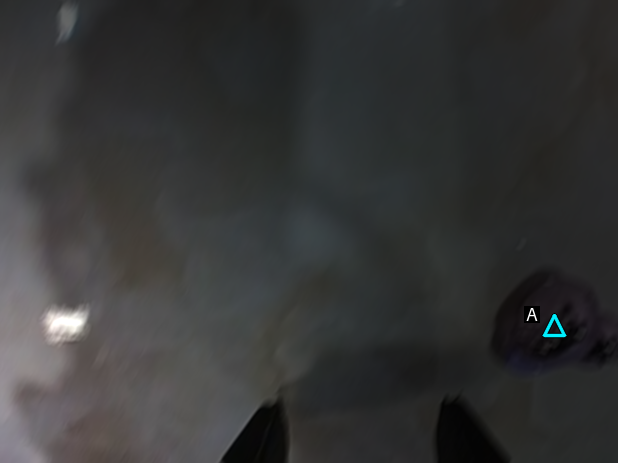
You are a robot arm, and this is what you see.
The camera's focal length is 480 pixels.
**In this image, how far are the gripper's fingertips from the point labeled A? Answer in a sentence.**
Distance is 1.8 in.

